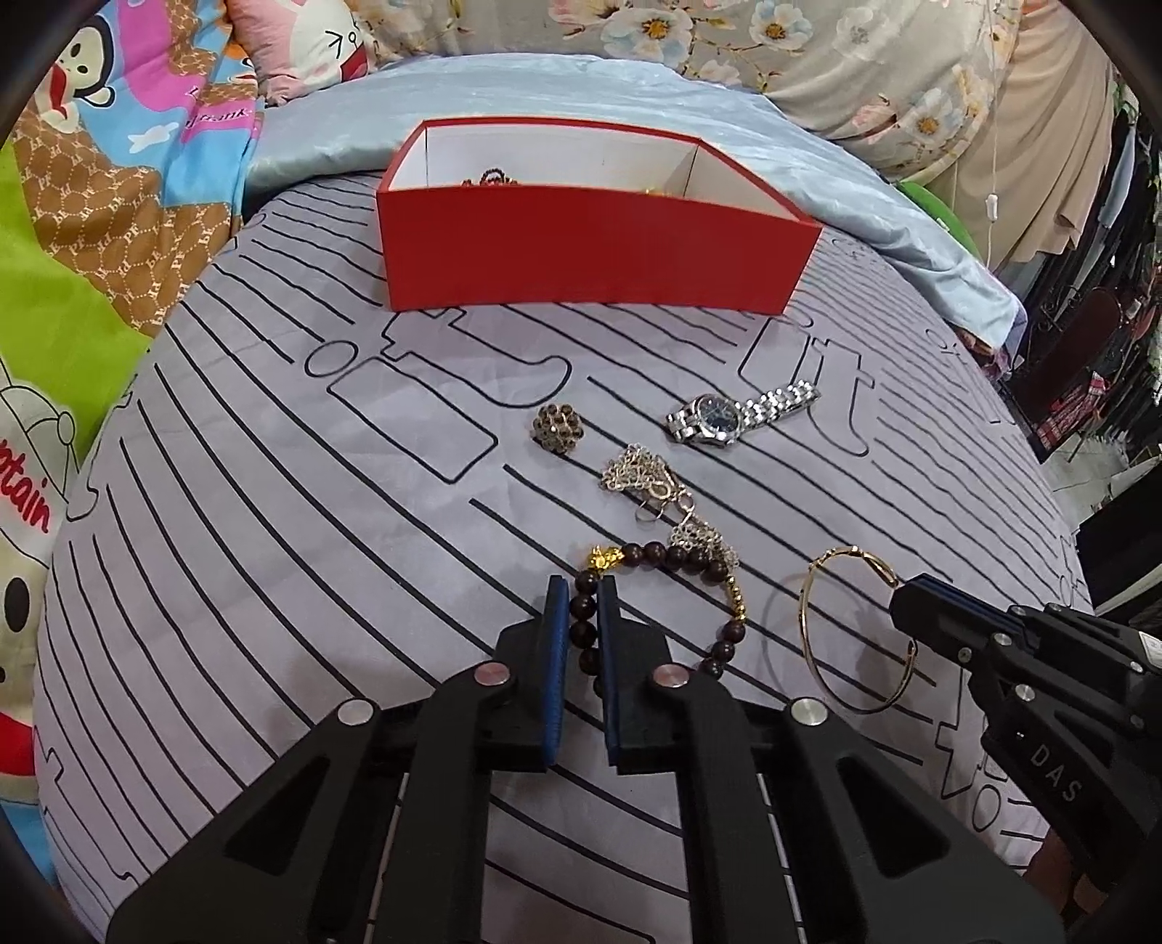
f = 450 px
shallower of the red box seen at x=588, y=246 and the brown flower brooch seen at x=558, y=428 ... The brown flower brooch.
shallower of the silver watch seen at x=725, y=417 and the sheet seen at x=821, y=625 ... The sheet.
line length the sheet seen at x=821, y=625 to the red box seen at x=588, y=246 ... 0.189m.
